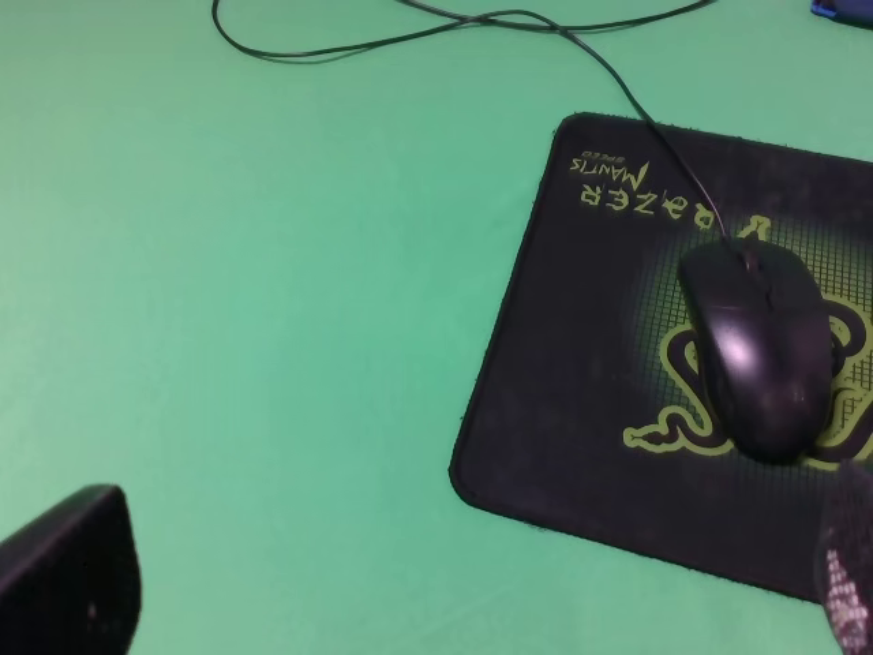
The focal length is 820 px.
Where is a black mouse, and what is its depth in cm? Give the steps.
Position in the image: (753, 296)
Edge pixels: (740, 239), (790, 459)
Size in pixels = sqrt((790 - 740)**2 + (459 - 239)**2) = 226 px
True size ~ 10.9 cm
Distance = focal length * true size / size in pixels = 820 * 10.9 / 226 = 39.5 cm
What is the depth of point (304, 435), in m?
0.384
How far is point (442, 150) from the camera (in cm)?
47.7
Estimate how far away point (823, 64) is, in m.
0.504
